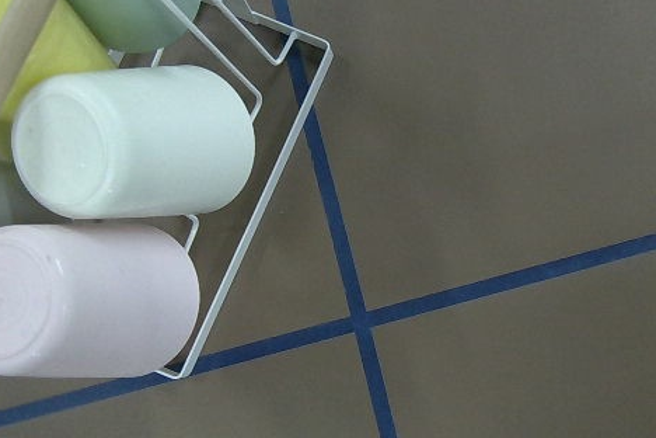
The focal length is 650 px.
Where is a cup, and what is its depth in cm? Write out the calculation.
Pixel: (76, 299)
Opposite edges: (80, 225), (80, 375)
Apparent size = 375 - 225 = 150 px
True size: about 6.3 cm
Depth = focal length * true size / apparent size = 650 * 6.3 / 150 = 27.3 cm
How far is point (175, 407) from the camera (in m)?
0.399
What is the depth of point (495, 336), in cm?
39.8
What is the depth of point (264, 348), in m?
0.402
